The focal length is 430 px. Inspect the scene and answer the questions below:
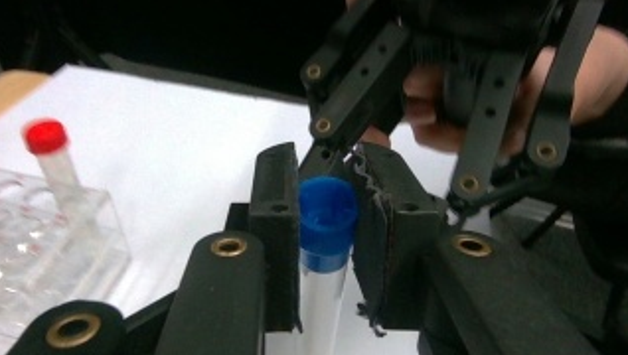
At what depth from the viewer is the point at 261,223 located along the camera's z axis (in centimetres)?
7.3

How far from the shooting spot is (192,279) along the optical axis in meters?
0.062

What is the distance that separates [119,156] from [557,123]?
1.218 feet

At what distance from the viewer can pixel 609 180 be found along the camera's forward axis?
0.897 ft

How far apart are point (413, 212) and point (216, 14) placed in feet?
3.806

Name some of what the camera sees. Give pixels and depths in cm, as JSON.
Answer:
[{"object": "blue cap", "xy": [326, 213], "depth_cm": 8.9}]

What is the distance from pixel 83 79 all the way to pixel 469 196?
0.496 m

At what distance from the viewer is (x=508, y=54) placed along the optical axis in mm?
143

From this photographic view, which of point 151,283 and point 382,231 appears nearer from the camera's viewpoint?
point 382,231

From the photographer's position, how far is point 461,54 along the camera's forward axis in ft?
0.510

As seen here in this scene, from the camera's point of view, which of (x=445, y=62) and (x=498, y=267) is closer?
(x=498, y=267)

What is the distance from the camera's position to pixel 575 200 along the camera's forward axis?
296 mm

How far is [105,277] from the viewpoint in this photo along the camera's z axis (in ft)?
0.962

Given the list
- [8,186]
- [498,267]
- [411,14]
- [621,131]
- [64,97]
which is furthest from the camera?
[64,97]

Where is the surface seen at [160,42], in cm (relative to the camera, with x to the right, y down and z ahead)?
(-46.1, -40.7, 124.4)

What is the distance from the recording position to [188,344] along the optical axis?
5.1cm

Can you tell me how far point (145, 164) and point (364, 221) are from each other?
349mm

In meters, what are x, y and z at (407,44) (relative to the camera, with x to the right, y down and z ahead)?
(0.034, -0.049, 0.158)
